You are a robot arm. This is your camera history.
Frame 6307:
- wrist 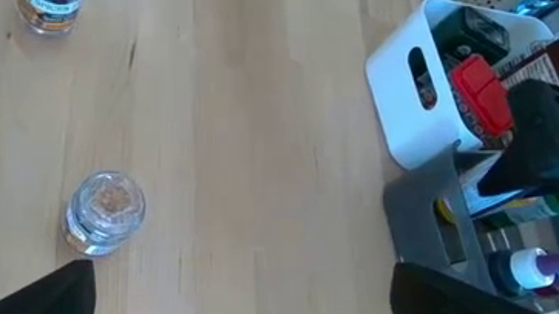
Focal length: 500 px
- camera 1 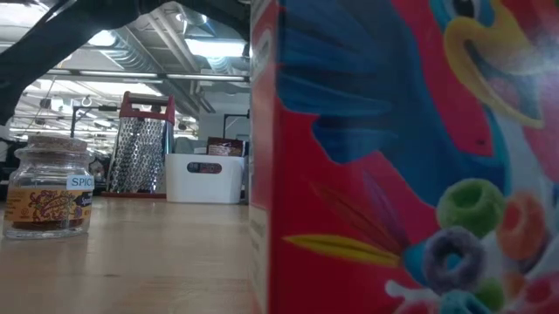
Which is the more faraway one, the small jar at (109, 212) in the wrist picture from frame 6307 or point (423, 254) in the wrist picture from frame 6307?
point (423, 254) in the wrist picture from frame 6307

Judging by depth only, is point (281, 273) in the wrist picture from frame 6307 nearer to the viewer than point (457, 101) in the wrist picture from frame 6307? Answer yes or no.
yes

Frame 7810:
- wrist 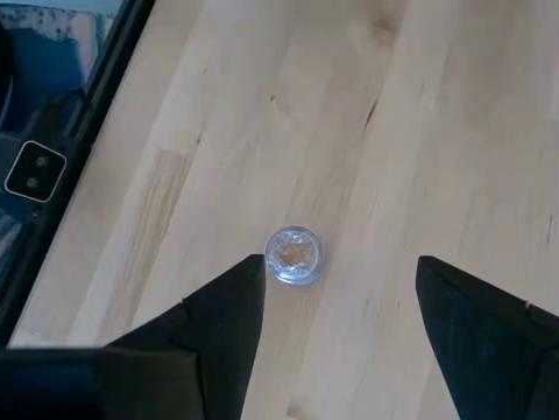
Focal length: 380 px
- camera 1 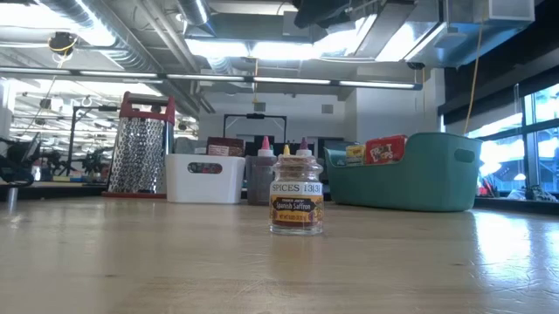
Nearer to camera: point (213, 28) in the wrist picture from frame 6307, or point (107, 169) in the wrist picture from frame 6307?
point (107, 169) in the wrist picture from frame 6307

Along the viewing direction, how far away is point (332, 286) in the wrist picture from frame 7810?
302 millimeters

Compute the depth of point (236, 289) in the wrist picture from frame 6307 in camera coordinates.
347 millimeters

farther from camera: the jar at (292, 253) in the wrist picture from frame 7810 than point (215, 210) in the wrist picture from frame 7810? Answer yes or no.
no

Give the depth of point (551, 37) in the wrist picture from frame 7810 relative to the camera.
316 millimeters

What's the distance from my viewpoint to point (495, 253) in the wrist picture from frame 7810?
289 millimeters

